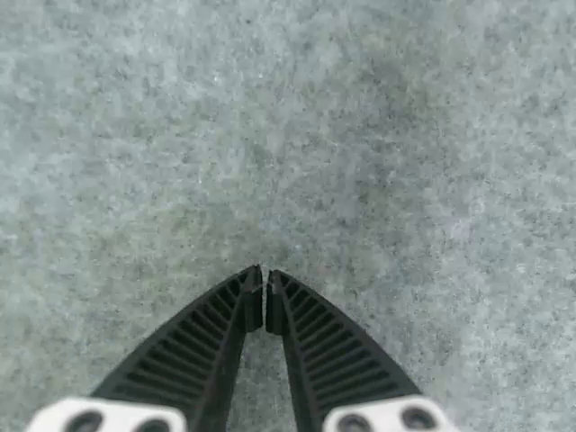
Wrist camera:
(1) distance from camera to the point at (321, 326)?
A) 3.2 cm B) 10.3 cm C) 5.7 cm D) 18.5 cm
Solution: B
(2) How much distance separates the camera from the point at (543, 35)?
A) 10.7 cm B) 24.5 cm C) 16.2 cm D) 37.1 cm
Solution: C
(3) In terms of depth, which comes first from the camera: the point at (122, 323) or the point at (426, 256)?
A) the point at (122, 323) B) the point at (426, 256)
Solution: A
(4) the camera and the point at (354, 101) more than 9 cm apart?
A) Yes B) No
Solution: A
(5) Could you work out the distance between the point at (354, 101) and the point at (99, 176)?
A) 5.4 cm B) 8.7 cm C) 2.1 cm D) 3.4 cm
Solution: B
(6) Estimate depth: the point at (99, 176).
A) 8.2 cm B) 12.4 cm C) 18.6 cm D) 5.5 cm
Solution: B
